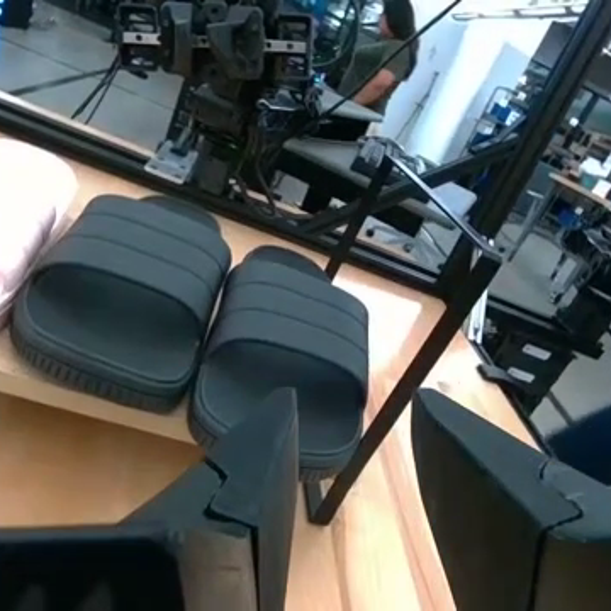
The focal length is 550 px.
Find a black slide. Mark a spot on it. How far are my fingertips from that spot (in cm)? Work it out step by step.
Where the fingertips would meet: pixel (355, 407), depth ≈ 11.0 cm
Black slide: pixel (114, 308), depth ≈ 27.3 cm
Forward = object depth − fingertip depth = 27.3 − 11.0 = 16.3 cm
Right of the fingertips ≈ -10.5 cm
Down from the fingertips ≈ -2.1 cm
Total distance = √(forward² + right² + down²) = √(16.3² + (-10.5)² + (-2.1)²) = 19.5 cm
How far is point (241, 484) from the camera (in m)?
0.068
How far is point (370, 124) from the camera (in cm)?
143.5
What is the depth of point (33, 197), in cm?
30.5
